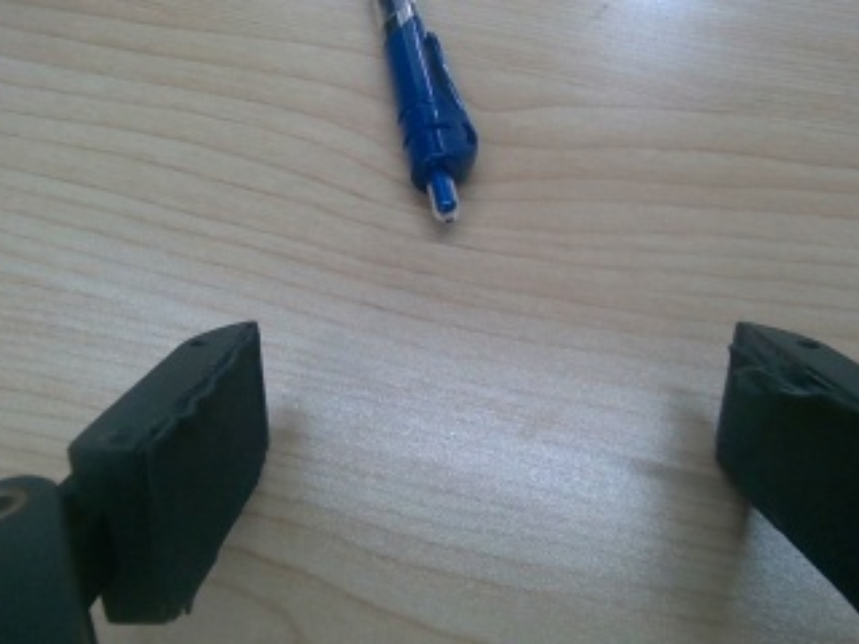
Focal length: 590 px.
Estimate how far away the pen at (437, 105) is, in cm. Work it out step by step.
Actual size ≈ 1.4 cm
Opposite edges: (399, 114), (459, 101)
Size in pixels = √((459 - 399)² + (114 - 101)²) = 61 px
Depth = focal length · actual size / size in pixels = 590 · 1.4 / 61 = 13.5 cm
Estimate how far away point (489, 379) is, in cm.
10.9
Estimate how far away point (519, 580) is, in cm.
9.3
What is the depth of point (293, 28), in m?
0.16
